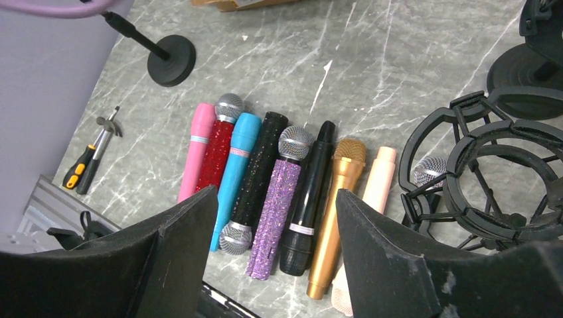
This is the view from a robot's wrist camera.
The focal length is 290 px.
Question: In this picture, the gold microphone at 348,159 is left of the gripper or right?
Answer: right

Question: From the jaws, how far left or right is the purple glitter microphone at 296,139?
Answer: right 1.9 centimeters

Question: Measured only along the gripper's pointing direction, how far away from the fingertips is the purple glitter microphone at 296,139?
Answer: approximately 21.9 centimeters

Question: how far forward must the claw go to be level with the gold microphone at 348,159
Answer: approximately 17.8 centimeters

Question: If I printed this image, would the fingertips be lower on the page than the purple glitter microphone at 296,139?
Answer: yes

